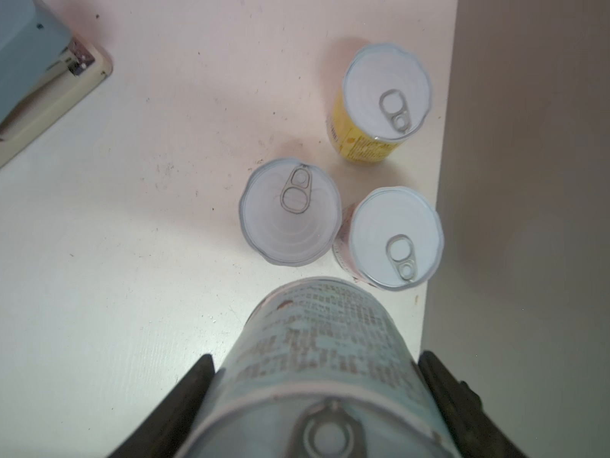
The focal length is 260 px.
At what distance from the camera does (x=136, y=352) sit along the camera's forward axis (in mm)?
226

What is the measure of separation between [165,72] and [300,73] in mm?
128

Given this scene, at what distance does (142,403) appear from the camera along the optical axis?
8.83 inches

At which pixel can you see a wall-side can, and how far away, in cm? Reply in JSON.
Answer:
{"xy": [397, 237], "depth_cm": 19.3}

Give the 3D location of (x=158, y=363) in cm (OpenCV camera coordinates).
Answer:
(-12.8, 10.9, 22.7)

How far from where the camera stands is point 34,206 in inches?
8.83

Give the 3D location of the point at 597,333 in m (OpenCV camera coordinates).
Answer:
(0.138, 0.046, 0.119)

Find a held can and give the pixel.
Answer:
(321, 329)

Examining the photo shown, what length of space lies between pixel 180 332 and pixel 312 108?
232 mm

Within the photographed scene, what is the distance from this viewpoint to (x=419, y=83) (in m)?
0.201

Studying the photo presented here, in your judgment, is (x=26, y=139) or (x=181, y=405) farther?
(x=26, y=139)

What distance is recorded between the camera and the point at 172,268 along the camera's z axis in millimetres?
233

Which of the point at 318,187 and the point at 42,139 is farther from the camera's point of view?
the point at 42,139

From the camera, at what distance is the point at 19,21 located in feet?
0.563

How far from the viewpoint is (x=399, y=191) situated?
195 millimetres

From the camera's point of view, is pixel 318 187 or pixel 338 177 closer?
pixel 318 187

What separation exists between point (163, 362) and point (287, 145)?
0.705ft

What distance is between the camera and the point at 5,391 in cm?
21.5

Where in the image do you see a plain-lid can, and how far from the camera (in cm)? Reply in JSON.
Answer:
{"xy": [289, 212], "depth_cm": 18.7}

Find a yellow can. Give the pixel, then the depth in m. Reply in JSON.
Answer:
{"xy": [386, 92], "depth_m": 0.198}

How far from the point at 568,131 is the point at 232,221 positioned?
0.245m
